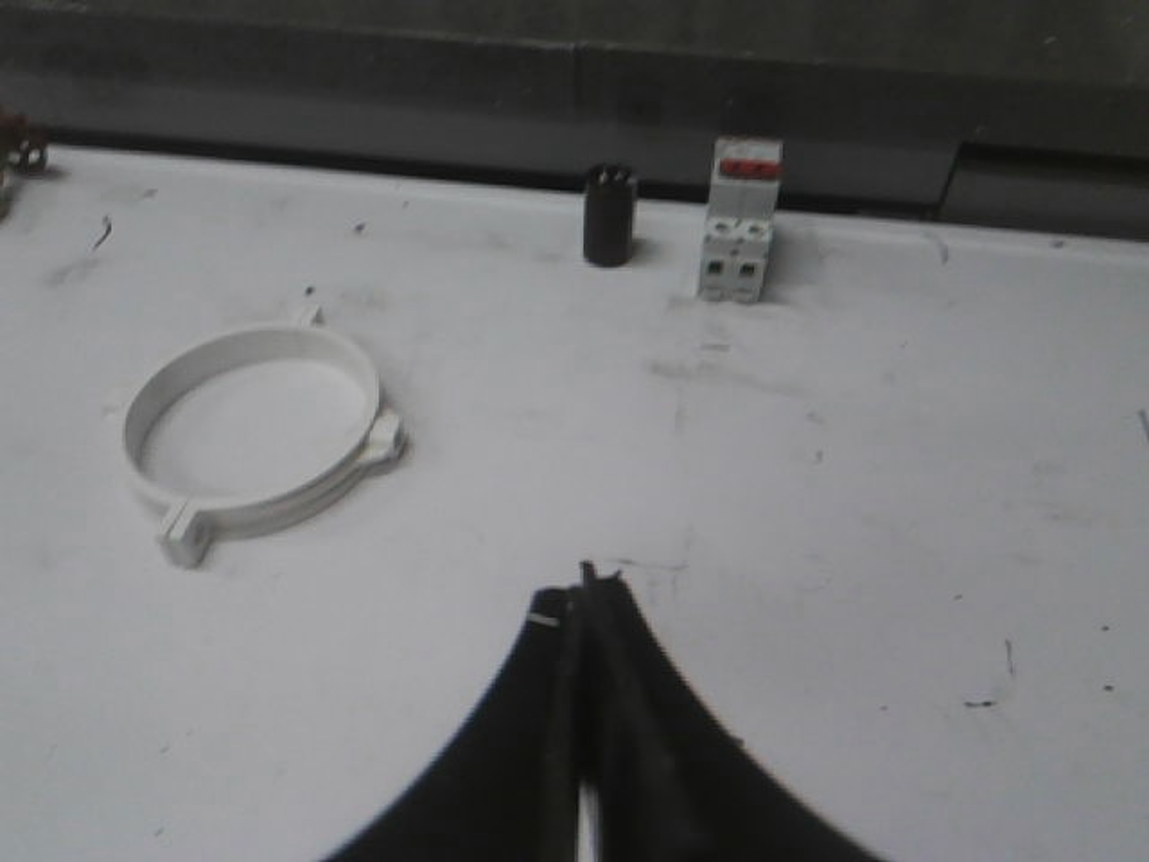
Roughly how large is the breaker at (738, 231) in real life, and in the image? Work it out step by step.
True span ≈ 8.7 cm
Edges: (730, 299), (751, 138)
Span in pixels = √((751 - 730)² + (299 - 138)²) = 162 px
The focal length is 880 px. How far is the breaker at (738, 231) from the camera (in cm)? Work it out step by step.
Distance from the camera = focal length × true span / span in pixels = 880 × 8.7 / 162 = 47.3 cm
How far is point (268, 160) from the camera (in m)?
0.613
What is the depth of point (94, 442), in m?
0.430
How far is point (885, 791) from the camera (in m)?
0.310
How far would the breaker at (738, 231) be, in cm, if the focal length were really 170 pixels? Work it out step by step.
Distance from the camera = focal length × true span / span in pixels = 170 × 8.7 / 162 = 9.1 cm
